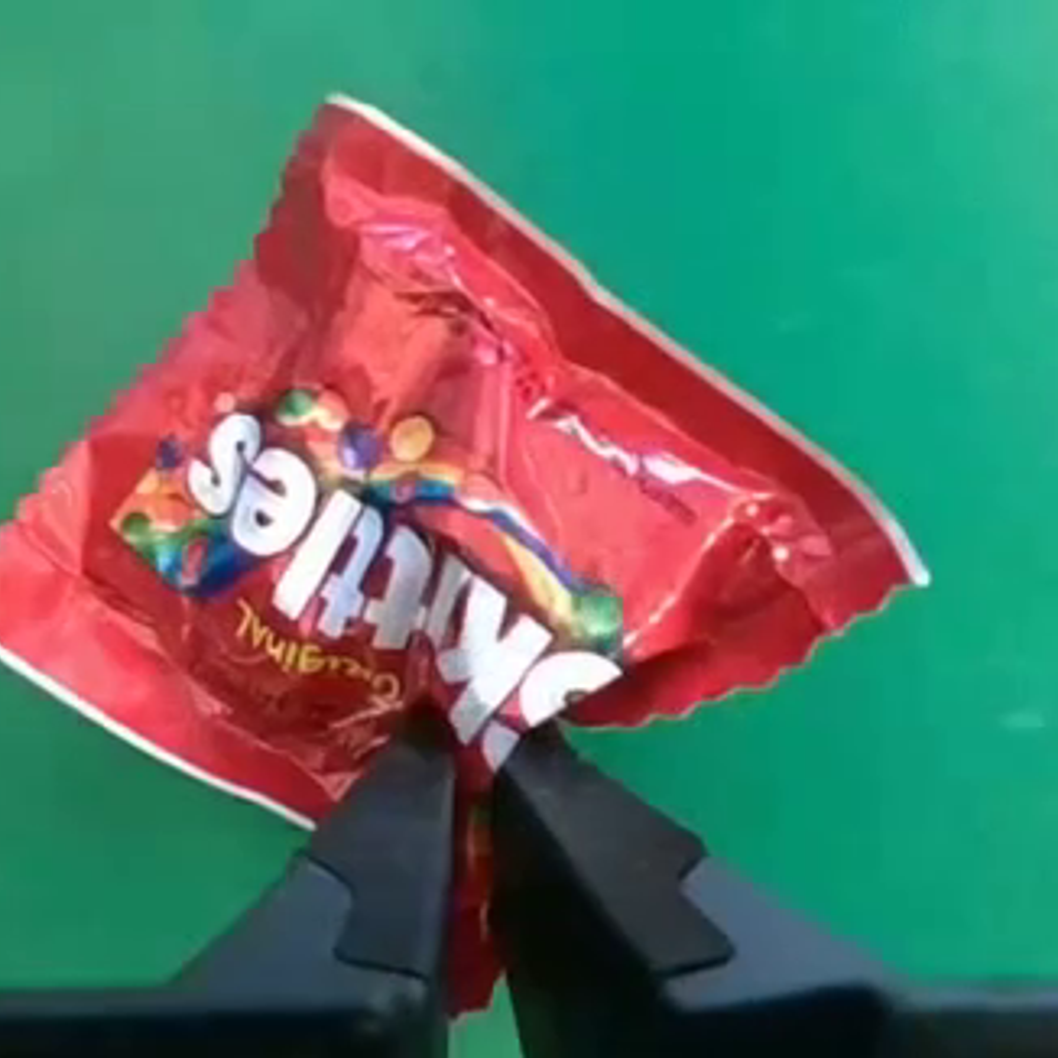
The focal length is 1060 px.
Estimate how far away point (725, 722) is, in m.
0.135
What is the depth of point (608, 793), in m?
0.086
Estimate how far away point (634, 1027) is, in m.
0.061
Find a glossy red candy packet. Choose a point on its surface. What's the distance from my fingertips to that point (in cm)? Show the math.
Where the fingertips would meet: pixel (485, 763), depth ≈ 10.9 cm
Glossy red candy packet: pixel (423, 491), depth ≈ 10.8 cm
Forward = object depth - fingertip depth = 10.8 - 10.9 = -0.1 cm
Right of the fingertips ≈ -0.6 cm
Down from the fingertips ≈ -2.8 cm
Straight-line distance = sqrt(forward^2 + right^2 + down^2) = sqrt((-0.1)^2 + (-0.6)^2 + (-2.8)^2) = 2.9 cm
